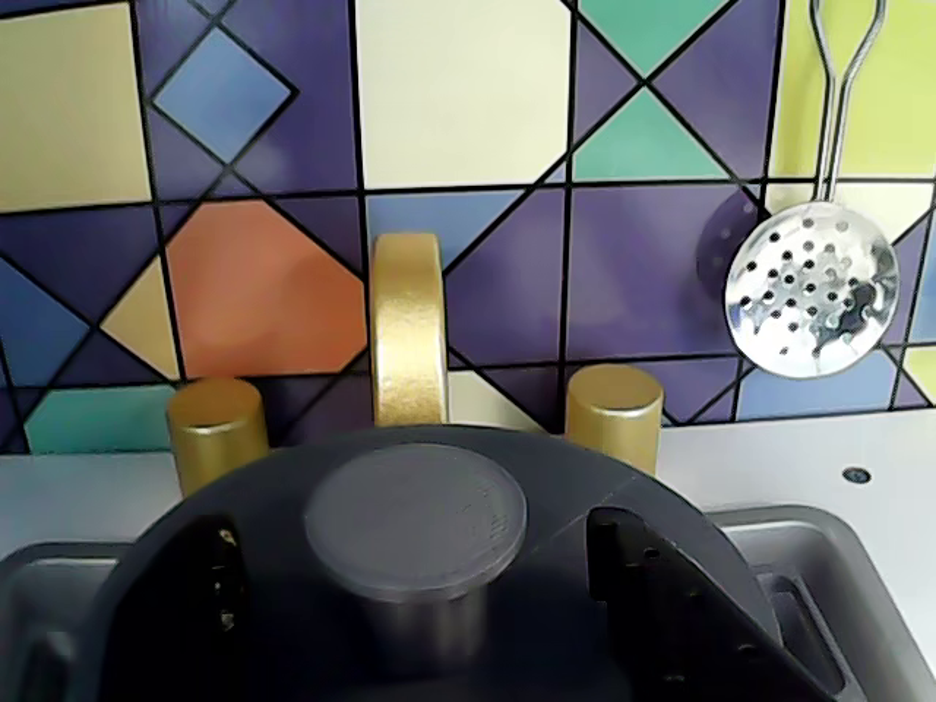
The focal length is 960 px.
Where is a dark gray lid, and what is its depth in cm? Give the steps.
Location: (417, 522)
Edges: (306, 522), (525, 522)
Size in pixels = 525 − 306 = 219 px
True size ≈ 2.6 cm
Depth = focal length × true size ÷ size in pixels = 960 × 2.6 ÷ 219 = 11.4 cm
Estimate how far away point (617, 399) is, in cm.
27.0
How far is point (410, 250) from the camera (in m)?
0.22
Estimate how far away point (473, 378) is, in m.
0.30
